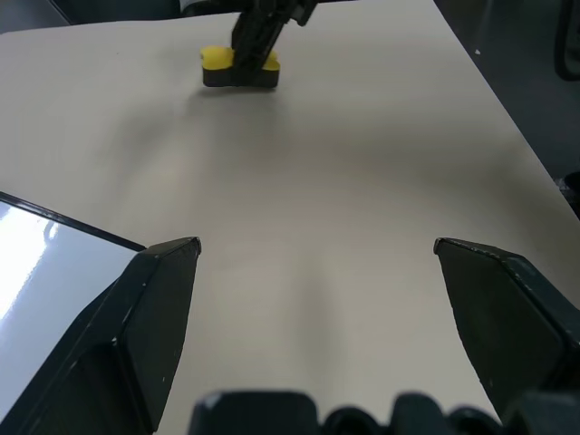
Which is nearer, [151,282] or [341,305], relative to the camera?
[151,282]

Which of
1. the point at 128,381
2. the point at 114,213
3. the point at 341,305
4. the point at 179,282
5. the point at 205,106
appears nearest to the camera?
the point at 128,381

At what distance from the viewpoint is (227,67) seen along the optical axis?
0.303m

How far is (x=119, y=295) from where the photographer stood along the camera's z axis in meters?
0.064

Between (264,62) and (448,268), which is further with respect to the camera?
(264,62)

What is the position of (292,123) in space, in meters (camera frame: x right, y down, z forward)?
(0.002, -0.083, 0.309)

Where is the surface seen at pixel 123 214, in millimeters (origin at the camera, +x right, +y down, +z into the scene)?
(-115, -3, 247)

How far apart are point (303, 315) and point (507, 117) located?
0.241m

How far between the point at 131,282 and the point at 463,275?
7.6 centimetres

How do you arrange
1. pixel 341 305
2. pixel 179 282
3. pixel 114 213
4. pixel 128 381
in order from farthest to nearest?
pixel 114 213 > pixel 341 305 > pixel 179 282 > pixel 128 381

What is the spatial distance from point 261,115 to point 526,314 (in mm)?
286

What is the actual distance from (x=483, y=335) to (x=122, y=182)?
265 mm

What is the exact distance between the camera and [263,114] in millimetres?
321

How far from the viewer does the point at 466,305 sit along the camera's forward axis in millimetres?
86

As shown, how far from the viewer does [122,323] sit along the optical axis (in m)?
0.059

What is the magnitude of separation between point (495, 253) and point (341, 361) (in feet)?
0.375

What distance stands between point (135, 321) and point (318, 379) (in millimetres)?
128

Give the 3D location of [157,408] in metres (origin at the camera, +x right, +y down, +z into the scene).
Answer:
(-0.026, 0.037, 0.069)

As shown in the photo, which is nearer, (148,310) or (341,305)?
(148,310)

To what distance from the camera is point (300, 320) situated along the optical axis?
0.189m

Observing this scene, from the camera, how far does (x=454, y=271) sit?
94mm

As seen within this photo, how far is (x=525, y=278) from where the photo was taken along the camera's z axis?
0.226ft

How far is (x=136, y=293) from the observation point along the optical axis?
6.4 cm
